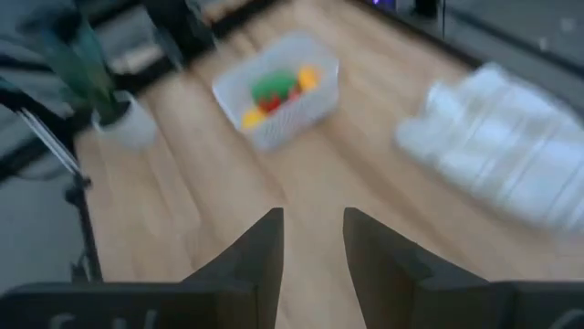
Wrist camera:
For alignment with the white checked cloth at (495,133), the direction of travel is right.
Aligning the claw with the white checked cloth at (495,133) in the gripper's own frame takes 28.0 centimetres right and 4.6 centimetres down.
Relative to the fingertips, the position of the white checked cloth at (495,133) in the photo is higher.
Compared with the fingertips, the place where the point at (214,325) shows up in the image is lower.
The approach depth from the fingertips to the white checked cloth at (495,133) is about 30.8 centimetres.
